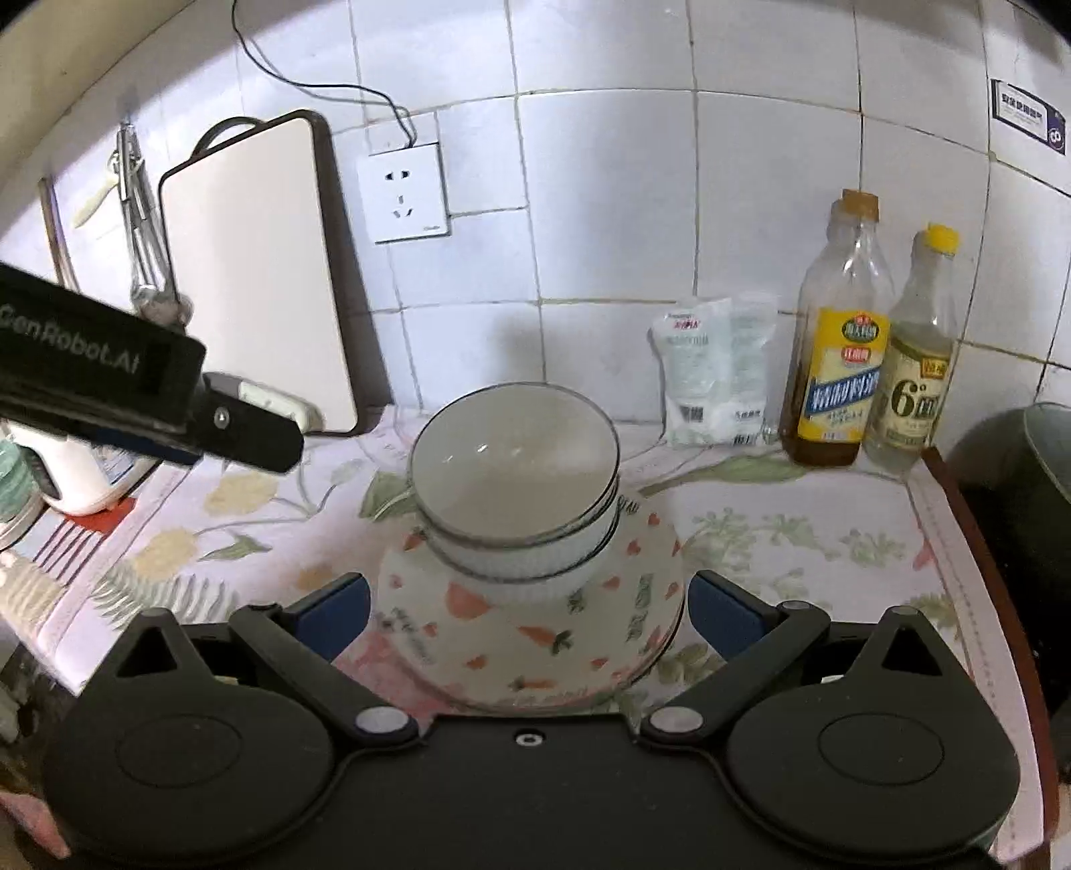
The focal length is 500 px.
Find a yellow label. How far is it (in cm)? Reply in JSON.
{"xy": [849, 339], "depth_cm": 35.4}
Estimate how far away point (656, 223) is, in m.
0.400
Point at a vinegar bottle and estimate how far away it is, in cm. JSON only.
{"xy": [845, 294], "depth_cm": 34.2}
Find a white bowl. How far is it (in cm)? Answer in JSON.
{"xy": [511, 466], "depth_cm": 30.2}
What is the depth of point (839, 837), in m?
0.032
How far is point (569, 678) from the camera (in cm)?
27.1
